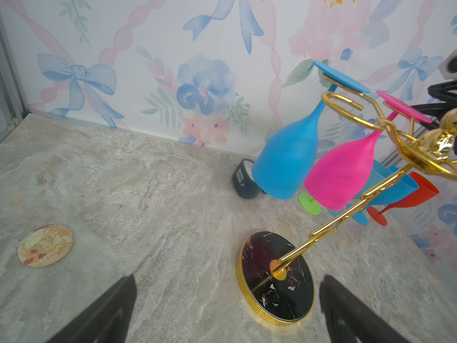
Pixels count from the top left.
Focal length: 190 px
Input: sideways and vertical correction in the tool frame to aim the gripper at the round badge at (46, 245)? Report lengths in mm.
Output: left by 250 millimeters, down by 113 millimeters
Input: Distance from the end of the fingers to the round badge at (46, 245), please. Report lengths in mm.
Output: 309 millimeters
